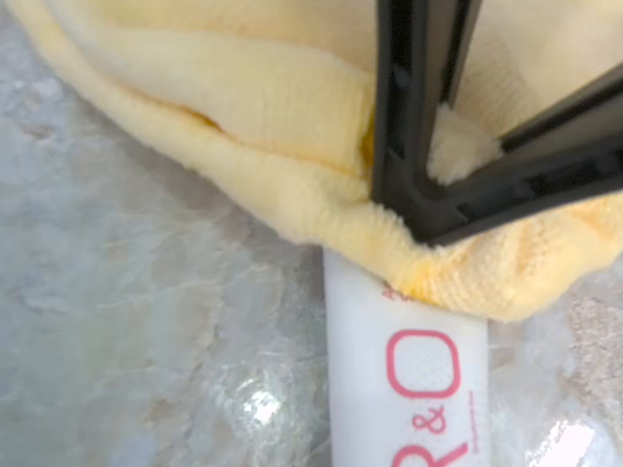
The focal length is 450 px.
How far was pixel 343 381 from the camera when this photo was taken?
0.276 ft

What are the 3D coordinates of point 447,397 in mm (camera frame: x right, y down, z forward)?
(25, 28, 76)

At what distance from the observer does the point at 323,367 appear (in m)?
0.11

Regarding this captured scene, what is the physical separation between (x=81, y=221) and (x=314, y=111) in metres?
0.07

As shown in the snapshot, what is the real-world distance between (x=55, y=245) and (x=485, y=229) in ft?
0.33

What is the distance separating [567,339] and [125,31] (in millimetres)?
123

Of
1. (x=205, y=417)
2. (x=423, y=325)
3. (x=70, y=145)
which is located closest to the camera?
(x=423, y=325)

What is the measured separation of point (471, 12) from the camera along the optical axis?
0.257 ft

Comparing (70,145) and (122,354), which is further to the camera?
(70,145)

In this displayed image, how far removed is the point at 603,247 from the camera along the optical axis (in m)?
0.09

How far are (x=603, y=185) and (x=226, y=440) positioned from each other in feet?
0.30

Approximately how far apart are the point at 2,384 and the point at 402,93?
10.1cm

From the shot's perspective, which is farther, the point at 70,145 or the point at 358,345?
the point at 70,145

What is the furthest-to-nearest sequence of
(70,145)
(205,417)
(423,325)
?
1. (70,145)
2. (205,417)
3. (423,325)

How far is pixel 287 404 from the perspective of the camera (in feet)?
0.34

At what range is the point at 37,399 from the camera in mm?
108

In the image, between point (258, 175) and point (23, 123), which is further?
point (23, 123)

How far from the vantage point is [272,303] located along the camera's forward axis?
114 millimetres

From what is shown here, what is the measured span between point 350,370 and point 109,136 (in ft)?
0.29

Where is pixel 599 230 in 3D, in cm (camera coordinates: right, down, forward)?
(6.2, -0.1, 8.7)

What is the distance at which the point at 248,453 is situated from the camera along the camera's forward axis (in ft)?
0.33

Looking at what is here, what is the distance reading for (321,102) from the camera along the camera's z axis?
9.1 centimetres

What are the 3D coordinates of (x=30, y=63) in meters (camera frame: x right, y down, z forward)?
(-0.068, -0.039, 0.142)
